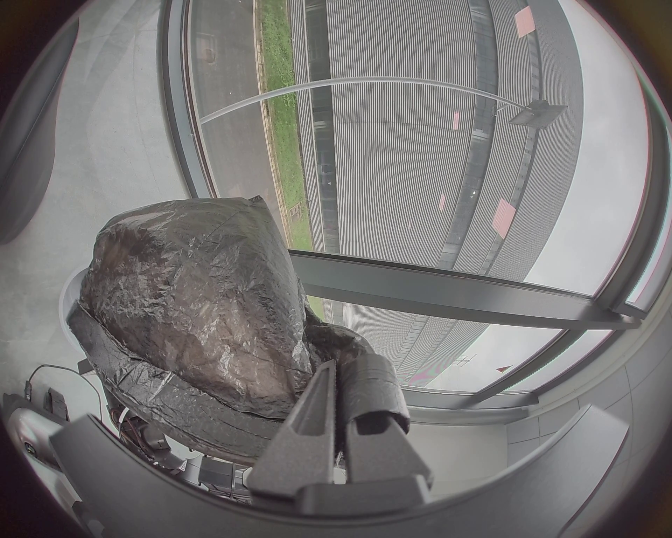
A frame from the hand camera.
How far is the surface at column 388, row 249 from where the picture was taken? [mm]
644mm
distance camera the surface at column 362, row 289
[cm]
57.2cm
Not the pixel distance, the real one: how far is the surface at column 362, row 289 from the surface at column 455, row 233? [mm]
425mm
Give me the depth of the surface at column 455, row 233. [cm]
60.6cm
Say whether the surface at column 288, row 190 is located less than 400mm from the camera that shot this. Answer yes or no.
No
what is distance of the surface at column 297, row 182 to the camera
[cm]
61.5cm
